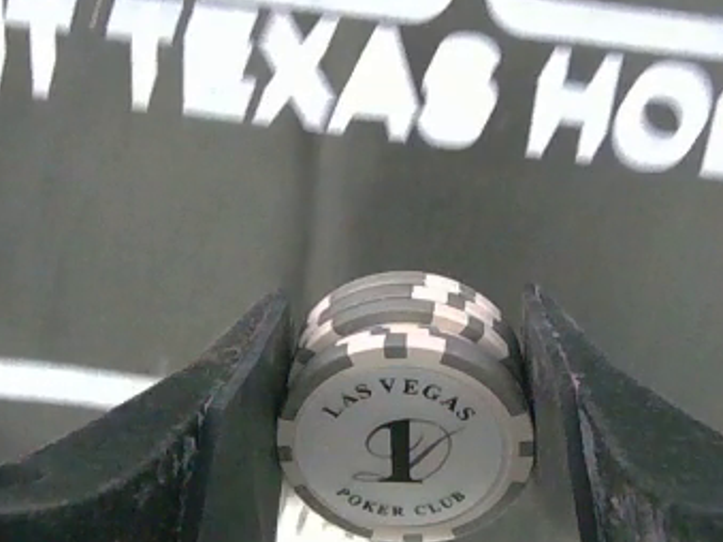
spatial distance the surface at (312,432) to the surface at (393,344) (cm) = 1.9
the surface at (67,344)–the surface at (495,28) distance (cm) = 15.6
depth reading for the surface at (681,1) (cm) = 19.3
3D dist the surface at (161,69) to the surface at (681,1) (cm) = 13.3
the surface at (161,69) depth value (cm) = 21.9
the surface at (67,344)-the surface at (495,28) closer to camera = surface at (495,28)
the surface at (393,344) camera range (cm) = 12.0
